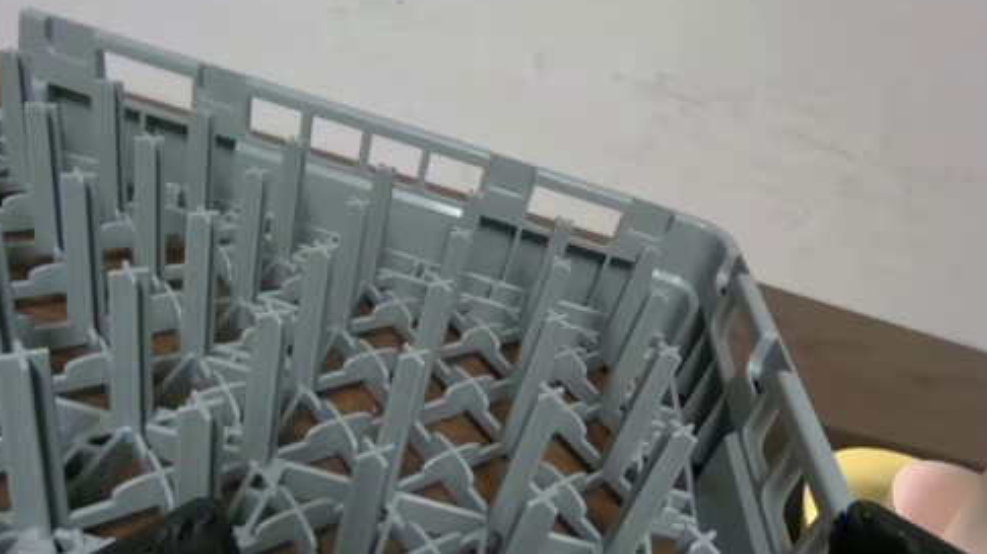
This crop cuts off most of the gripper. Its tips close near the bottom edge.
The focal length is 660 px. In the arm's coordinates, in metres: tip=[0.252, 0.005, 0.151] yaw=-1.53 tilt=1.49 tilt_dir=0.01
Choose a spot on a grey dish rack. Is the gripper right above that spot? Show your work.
Grey dish rack: pixel (330, 277)
Where the gripper would land: below the picture
Error right in the picture: about -0.064 m
Error up in the picture: about 0.198 m
Picture right, in the arm's axes = (cos(yaw), sin(yaw)) = (cos(-1.53), sin(-1.53)) = (0.041, -0.999)
Picture up, in the arm's axes = (-sin(yaw), cos(yaw)) = (0.999, 0.041)
Move = error right * picture right + error up * picture up = -0.064 * (0.041, -0.999) + 0.198 * (0.999, 0.041) = (0.195, 0.072) m
Goal = tip + move = (0.252, 0.005) + (0.195, 0.072) = (0.447, 0.077) m
Length of the move = sqrt(0.195^2 + 0.072^2) = 0.208 m
Lined up (within 0.02 m)? 0.208 >= 0.02, so no
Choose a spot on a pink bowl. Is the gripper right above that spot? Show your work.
Pink bowl: pixel (935, 486)
Where the gripper would land: below the picture
Error right in the picture: about 0.282 m
Error up in the picture: about 0.201 m
Picture right, in the arm's axes = (cos(yaw), sin(yaw)) = (cos(-1.53), sin(-1.53)) = (0.041, -0.999)
Picture up, in the arm's axes = (-sin(yaw), cos(yaw)) = (0.999, 0.041)
Move = error right * picture right + error up * picture up = 0.282 * (0.041, -0.999) + 0.201 * (0.999, 0.041) = (0.212, -0.273) m
Goal = tip + move = (0.252, 0.005) + (0.212, -0.273) = (0.464, -0.268) m
Length of the move = sqrt(0.212^2 + (-0.273)^2) = 0.346 m
Lined up (within 0.02 m)? 0.346 >= 0.02, so no
